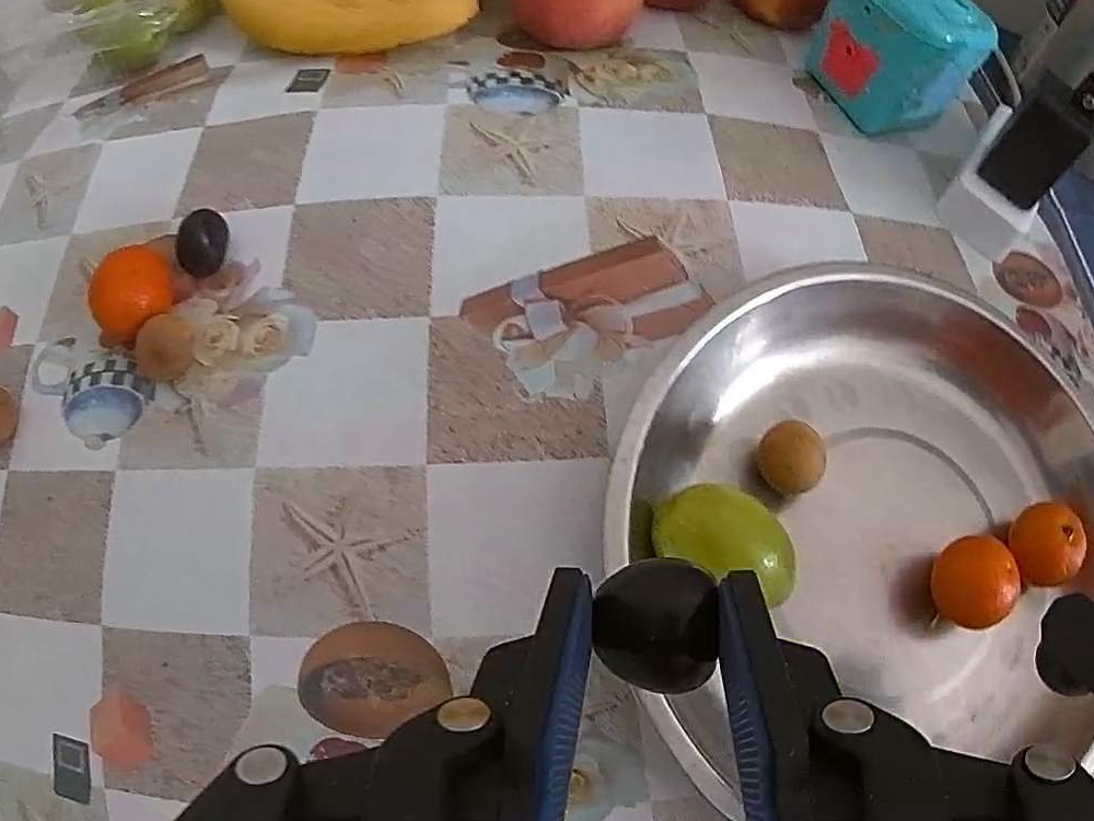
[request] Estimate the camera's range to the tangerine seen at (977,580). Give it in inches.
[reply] 8.7 in.
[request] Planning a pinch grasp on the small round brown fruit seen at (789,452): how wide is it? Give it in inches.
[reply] 1.1 in.
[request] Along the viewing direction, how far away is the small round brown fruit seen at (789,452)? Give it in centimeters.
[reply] 23.8 cm.
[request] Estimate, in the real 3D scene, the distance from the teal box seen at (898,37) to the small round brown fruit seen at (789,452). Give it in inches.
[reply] 9.1 in.
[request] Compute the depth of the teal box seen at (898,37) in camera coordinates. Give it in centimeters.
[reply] 29.3 cm.
